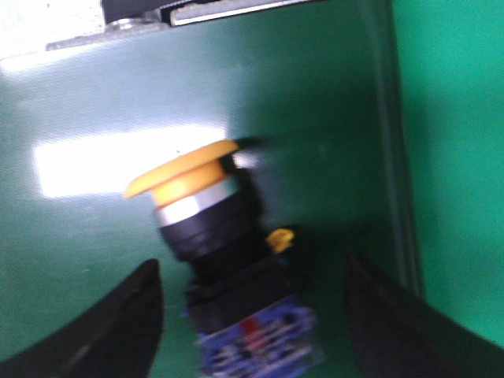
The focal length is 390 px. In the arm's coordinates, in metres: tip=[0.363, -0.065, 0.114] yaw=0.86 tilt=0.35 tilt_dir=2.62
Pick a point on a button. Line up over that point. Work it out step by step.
Button: at (213, 260)
Where the gripper would land: (261, 277)
Offset right in the picture: about -0.015 m
Offset up in the picture: about 0.005 m
Picture right, in the arm's axes = (cos(yaw), sin(yaw)) = (cos(0.86), sin(0.86)) = (0.652, 0.758)
Picture up, in the arm's axes = (-sin(yaw), cos(yaw)) = (-0.758, 0.652)
Move = offset right * picture right + offset up * picture up = -0.015 * (0.652, 0.758) + 0.005 * (-0.758, 0.652) = (-0.014, -0.008) m
Goal = tip + move = (0.363, -0.065) + (-0.014, -0.008) = (0.349, -0.073) m
Length of the move = sqrt((-0.014)^2 + (-0.008)^2) = 0.016 m
Lined up to begin with (within 0.02 m)? 0.016 < 0.02, so yes
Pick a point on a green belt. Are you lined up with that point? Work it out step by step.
Green belt: at (315, 102)
Where the gripper would land: (261, 277)
Offset right in the picture: about 0.021 m
Offset up in the picture: about 0.060 m
Picture right, in the arm's axes = (cos(yaw), sin(yaw)) = (cos(0.86), sin(0.86)) = (0.652, 0.758)
Picture up, in the arm's axes = (-sin(yaw), cos(yaw)) = (-0.758, 0.652)
Move = offset right * picture right + offset up * picture up = 0.021 * (0.652, 0.758) + 0.060 * (-0.758, 0.652) = (-0.032, 0.055) m
Goal = tip + move = (0.363, -0.065) + (-0.032, 0.055) = (0.331, -0.010) m
Length of the move = sqrt((-0.032)^2 + 0.055^2) = 0.064 m
Lined up (within 0.02 m)? 0.064 >= 0.02, so no
